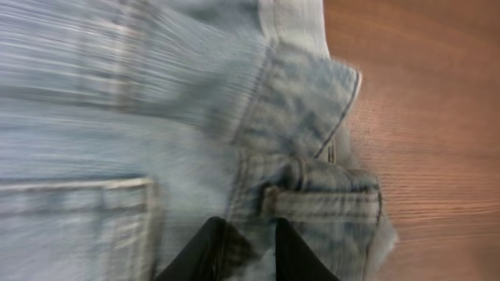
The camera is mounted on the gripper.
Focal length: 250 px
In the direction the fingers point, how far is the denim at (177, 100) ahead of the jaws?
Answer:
That'd be 0.051 m.
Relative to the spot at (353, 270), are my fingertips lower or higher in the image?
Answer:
The fingertips are higher in the image.
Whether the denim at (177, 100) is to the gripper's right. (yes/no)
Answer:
no
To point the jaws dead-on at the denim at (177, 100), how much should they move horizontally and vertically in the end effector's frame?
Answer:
Go 0.035 m left and 0.035 m up.
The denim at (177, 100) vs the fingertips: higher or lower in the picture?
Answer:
The denim at (177, 100) is higher in the picture.
